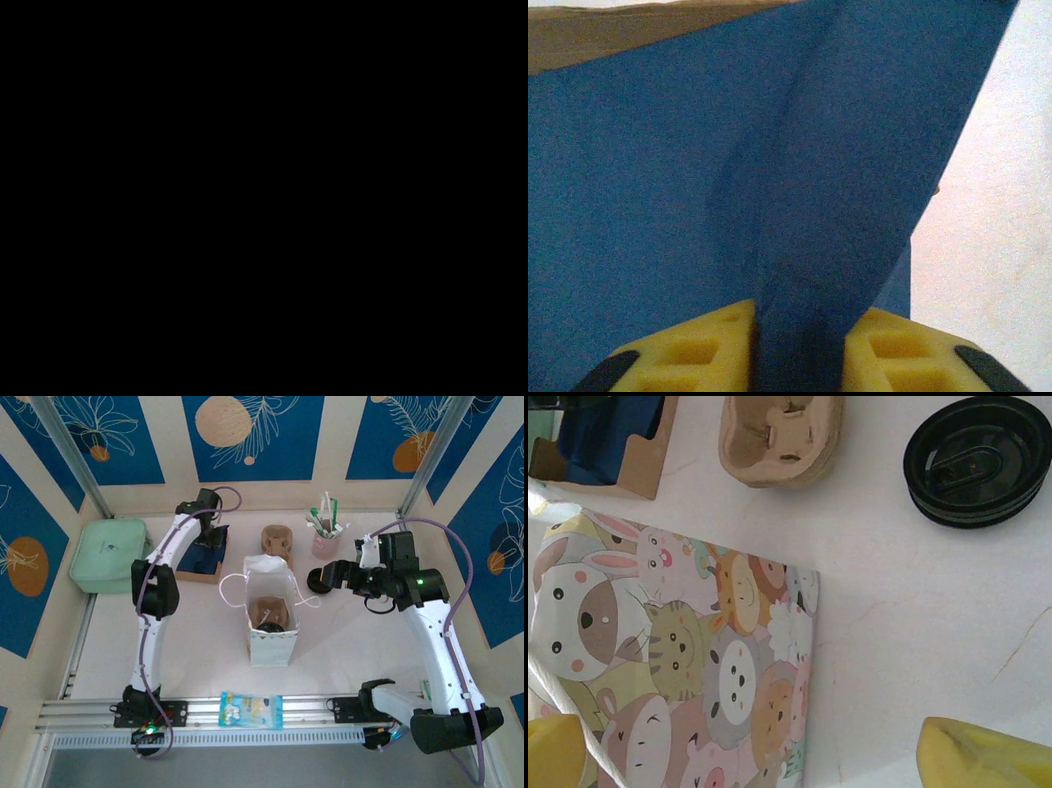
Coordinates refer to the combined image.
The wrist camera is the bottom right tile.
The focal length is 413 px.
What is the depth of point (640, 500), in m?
0.525
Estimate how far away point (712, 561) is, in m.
0.248
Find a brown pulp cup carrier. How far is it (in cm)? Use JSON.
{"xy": [780, 412], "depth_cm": 38.0}
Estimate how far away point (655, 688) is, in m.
0.198
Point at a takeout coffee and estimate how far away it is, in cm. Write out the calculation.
Pixel: (978, 458)
Edge pixels: (960, 400), (1000, 522)
Span in pixels = √((1000 − 960)² + (522 − 400)²) = 128 px
Real span ≈ 9.2 cm
Distance from the camera = focal length × real span ÷ span in pixels = 413 × 9.2 ÷ 128 = 29.7 cm
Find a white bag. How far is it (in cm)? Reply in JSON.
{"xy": [685, 683], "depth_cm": 21.5}
